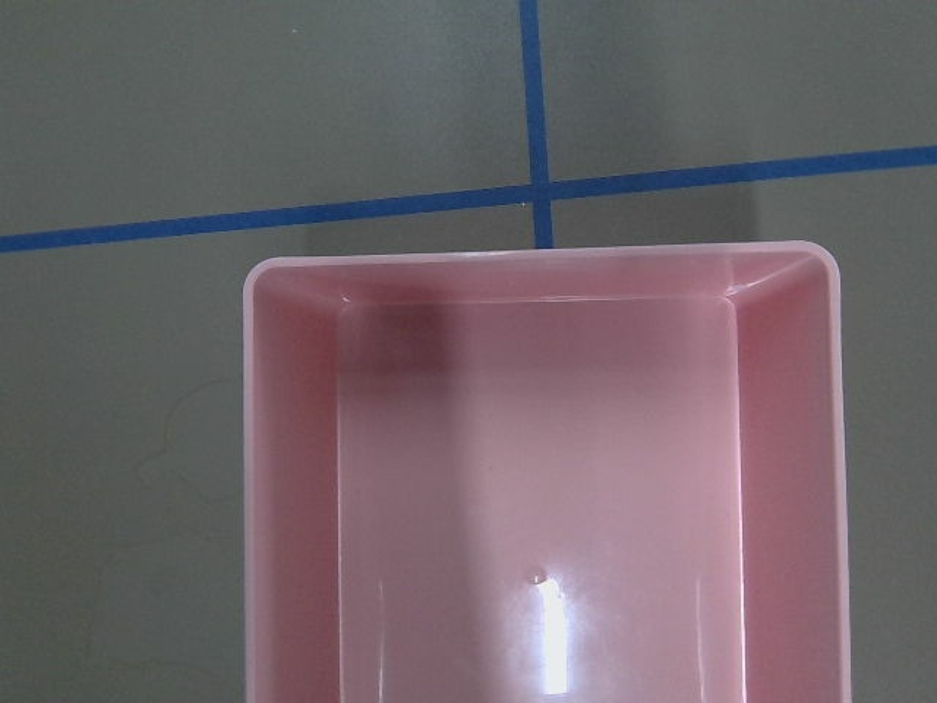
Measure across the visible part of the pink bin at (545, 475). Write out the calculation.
Actual size ≈ 24.5 cm
Opposite edges: (248, 475), (844, 472)
Size in the image = √((844 - 248)² + (475 - 472)²) = 596 px
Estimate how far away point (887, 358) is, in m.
0.364
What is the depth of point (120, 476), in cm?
40.5
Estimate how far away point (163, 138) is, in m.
0.407
